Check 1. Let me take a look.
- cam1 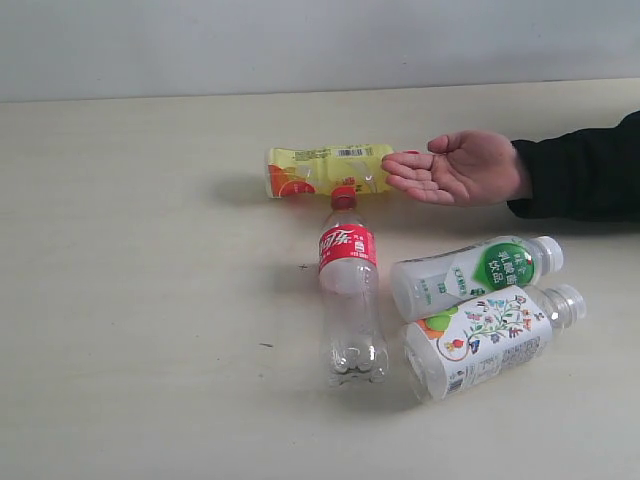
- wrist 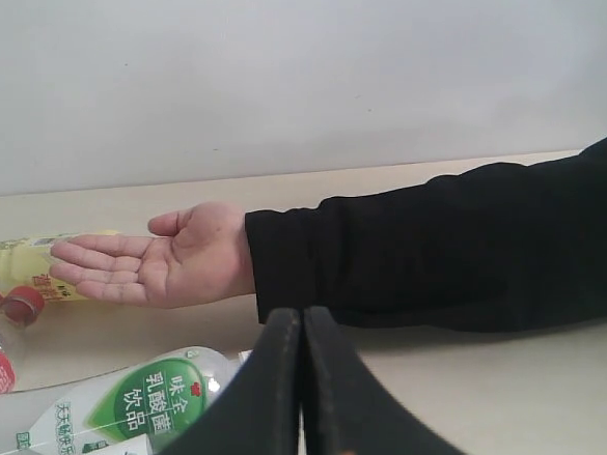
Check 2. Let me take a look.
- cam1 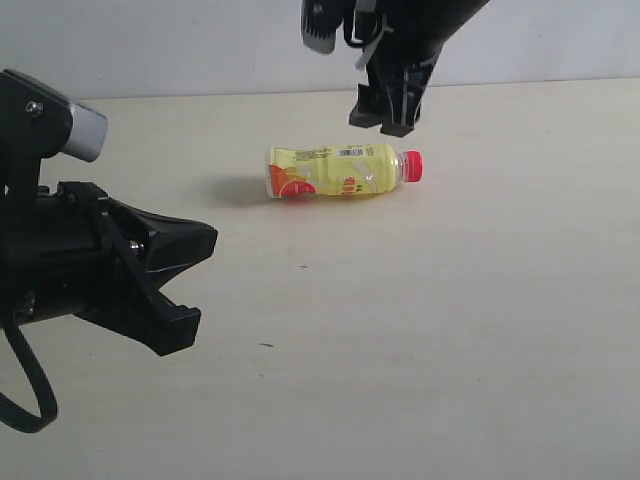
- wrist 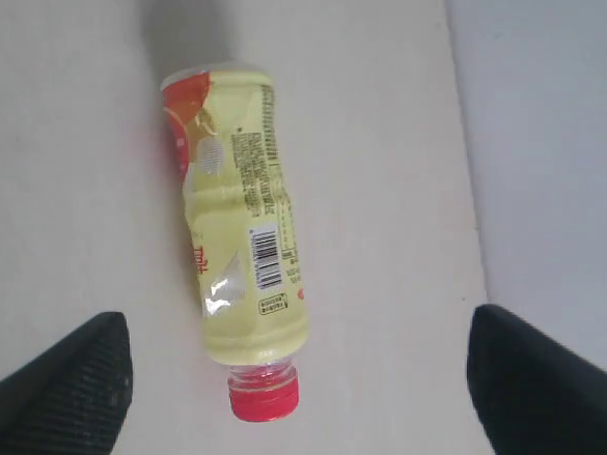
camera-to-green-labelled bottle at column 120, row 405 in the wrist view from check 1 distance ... 28.9 centimeters.
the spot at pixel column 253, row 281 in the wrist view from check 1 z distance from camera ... 36.4 centimeters.
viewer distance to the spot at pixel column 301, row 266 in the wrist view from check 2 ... 36.3 centimeters.
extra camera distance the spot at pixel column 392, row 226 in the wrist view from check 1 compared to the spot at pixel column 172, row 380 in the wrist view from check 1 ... 5.6 centimeters.
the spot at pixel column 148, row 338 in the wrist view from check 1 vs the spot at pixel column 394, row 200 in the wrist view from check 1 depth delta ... 6.3 centimeters.
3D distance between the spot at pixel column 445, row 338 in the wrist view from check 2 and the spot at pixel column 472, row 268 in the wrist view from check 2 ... 6.8 centimeters.
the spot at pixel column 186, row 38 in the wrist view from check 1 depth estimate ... 59.7 centimeters.
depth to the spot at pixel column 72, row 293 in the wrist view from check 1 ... 46.3 centimeters.
